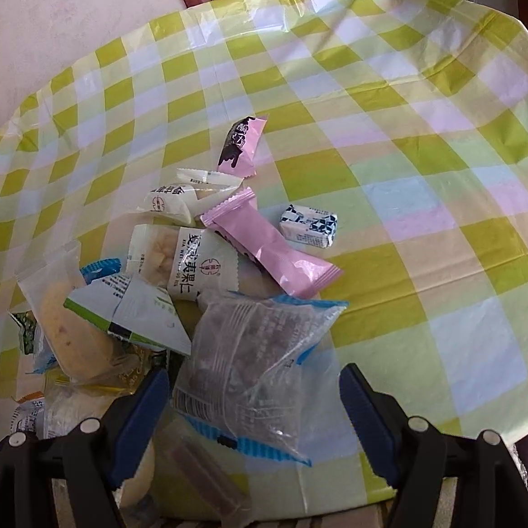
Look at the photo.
What would the small blue-white candy measure tip to tip? (in centimetres) It measures roughly 3.6 cm.
Who's closer to the camera, the white nut packet at 188,263 or the pink packet at 270,245? The pink packet is the nearer one.
